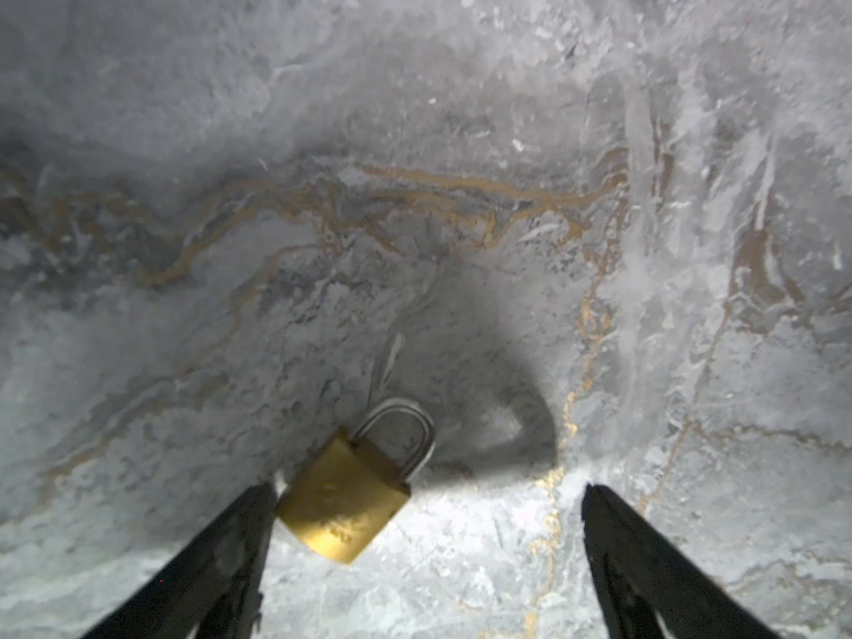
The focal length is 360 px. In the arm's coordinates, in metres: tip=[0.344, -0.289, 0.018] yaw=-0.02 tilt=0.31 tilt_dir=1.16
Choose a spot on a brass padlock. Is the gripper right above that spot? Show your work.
Brass padlock: pixel (341, 502)
Going straight down, the gripper lands at: (424, 491)
Offset right in the picture: about -0.021 m
Offset up in the picture: about 0.008 m (measured in the arm's xy plane; from this camera angle, the point appears below the landing spot)
Picture right, in the arm's axes = (cos(yaw), sin(yaw)) = (cos(-0.02), sin(-0.02)) = (1.000, -0.020)
Picture up, in the arm's axes = (-sin(yaw), cos(yaw)) = (0.020, 1.000)
Move = offset right * picture right + offset up * picture up = -0.021 * (1.000, -0.020) + 0.008 * (0.020, 1.000) = (-0.021, 0.008) m
Target = tip + move = (0.344, -0.289) + (-0.021, 0.008) = (0.323, -0.281) m
Length of the move = sqrt((-0.021)^2 + 0.008^2) = 0.022 m
Lined up (within 0.02 m)? 0.022 >= 0.02, so no
